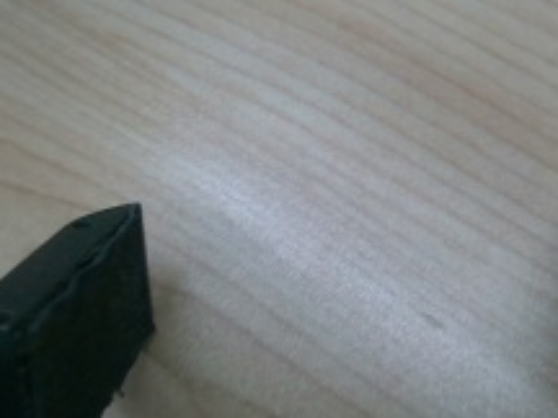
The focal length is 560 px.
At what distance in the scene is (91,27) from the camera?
0.417 ft

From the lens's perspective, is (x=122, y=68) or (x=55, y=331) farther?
(x=122, y=68)

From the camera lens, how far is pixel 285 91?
117mm

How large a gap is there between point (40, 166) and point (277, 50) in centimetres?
5.4

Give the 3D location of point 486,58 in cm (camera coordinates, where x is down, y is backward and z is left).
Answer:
(-3.2, -11.6, -4.5)

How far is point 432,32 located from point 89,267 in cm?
8.7

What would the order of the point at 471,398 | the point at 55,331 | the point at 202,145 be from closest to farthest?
1. the point at 55,331
2. the point at 471,398
3. the point at 202,145

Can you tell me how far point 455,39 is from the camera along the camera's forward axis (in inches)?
4.65

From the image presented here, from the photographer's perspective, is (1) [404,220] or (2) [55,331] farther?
(1) [404,220]

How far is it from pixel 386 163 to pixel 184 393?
56mm

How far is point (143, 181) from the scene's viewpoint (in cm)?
11.3

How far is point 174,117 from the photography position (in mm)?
117

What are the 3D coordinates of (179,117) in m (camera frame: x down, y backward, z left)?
(-0.019, -0.117, 0.020)

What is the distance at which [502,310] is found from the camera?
0.10m

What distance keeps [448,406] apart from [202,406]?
1.64 inches

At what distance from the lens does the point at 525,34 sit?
117 mm

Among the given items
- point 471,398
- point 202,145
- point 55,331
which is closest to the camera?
point 55,331

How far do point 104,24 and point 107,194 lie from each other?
41 mm

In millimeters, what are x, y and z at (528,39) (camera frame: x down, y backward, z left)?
(-37, -117, -54)

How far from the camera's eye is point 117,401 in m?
0.10

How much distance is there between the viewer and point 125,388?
100 millimetres

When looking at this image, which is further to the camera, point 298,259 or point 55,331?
point 298,259
